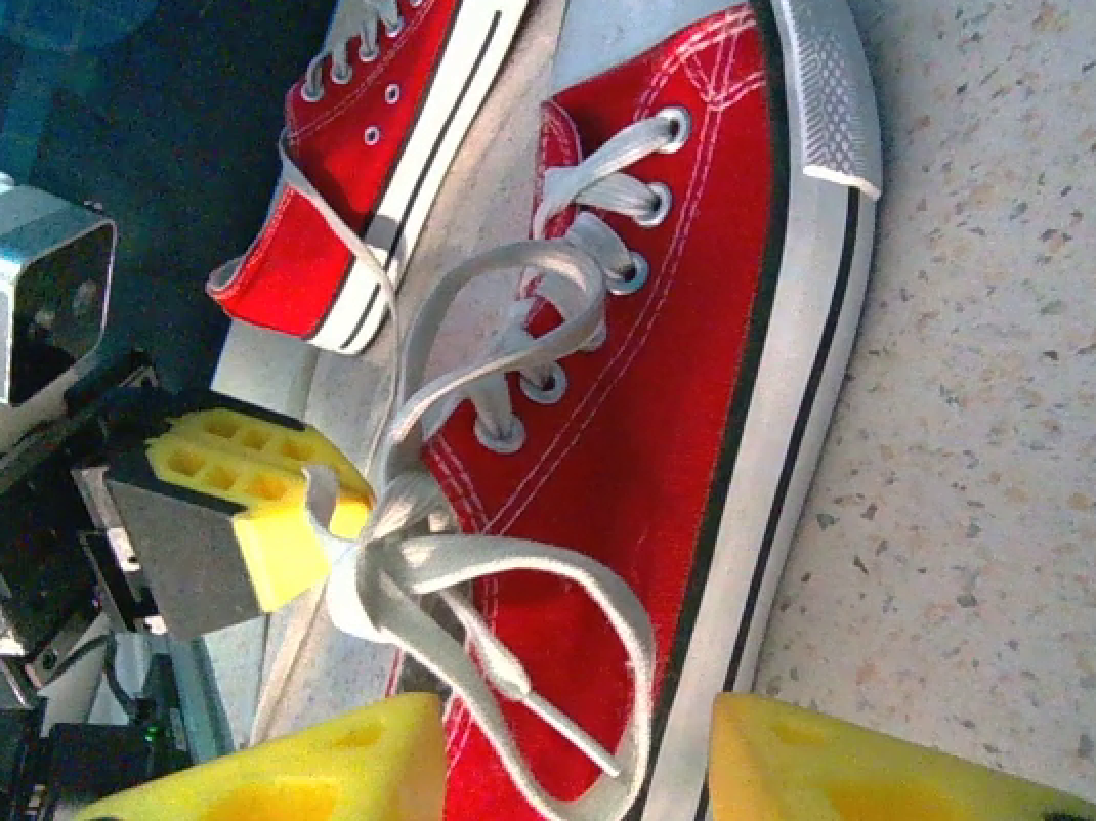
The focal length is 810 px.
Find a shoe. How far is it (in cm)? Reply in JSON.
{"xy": [382, 109], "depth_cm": 33.9}
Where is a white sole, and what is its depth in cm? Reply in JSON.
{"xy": [500, 3], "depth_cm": 32.1}
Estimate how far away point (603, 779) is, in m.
0.14
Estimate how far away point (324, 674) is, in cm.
33.7
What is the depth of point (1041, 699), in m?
0.12
